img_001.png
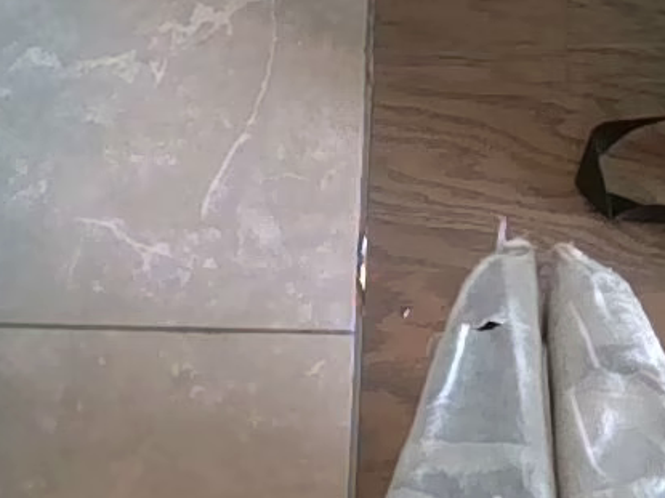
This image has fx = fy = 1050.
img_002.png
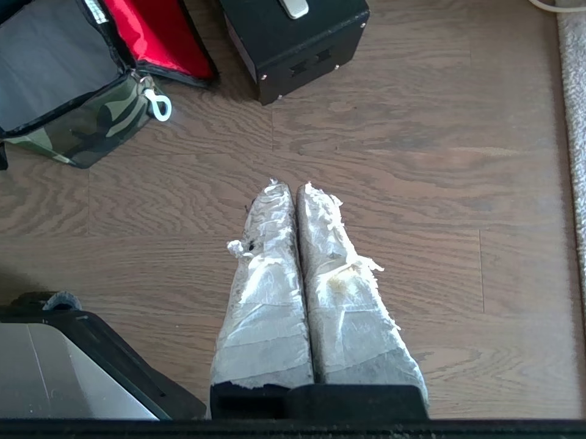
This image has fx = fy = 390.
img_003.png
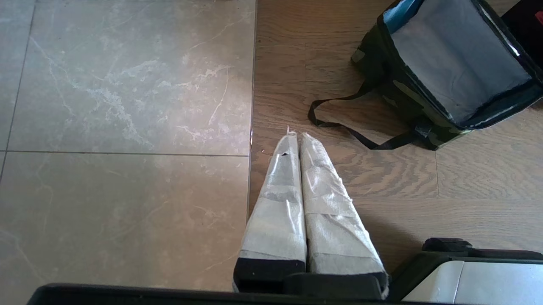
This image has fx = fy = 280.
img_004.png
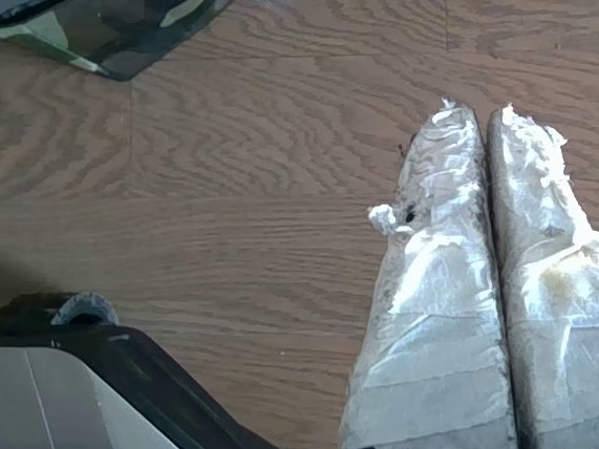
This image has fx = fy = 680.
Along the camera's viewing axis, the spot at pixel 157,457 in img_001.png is 65 centimeters out.
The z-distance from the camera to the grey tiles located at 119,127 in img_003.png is 69 centimeters.
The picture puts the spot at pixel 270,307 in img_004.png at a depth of 65 centimeters.
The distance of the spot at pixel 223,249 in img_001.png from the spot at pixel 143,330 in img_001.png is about 7 centimeters.
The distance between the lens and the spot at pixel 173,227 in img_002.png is 62 centimeters.
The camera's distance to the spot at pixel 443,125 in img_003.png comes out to 52 centimeters.
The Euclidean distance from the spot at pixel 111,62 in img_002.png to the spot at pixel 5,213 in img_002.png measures 31 centimeters.
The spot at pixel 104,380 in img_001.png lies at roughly 67 centimeters from the camera.
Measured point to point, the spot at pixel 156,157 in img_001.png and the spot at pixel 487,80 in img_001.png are 23 centimeters apart.
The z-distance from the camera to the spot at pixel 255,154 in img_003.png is 66 centimeters.
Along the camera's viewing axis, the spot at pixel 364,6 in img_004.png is 63 centimeters out.
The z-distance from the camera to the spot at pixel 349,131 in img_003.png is 65 centimeters.
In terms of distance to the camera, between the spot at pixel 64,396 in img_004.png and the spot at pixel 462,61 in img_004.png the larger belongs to the spot at pixel 462,61 in img_004.png.
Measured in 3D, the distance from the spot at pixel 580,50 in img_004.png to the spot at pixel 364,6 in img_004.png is 21 centimeters.
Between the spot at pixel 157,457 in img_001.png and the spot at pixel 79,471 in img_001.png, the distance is 5 centimeters.
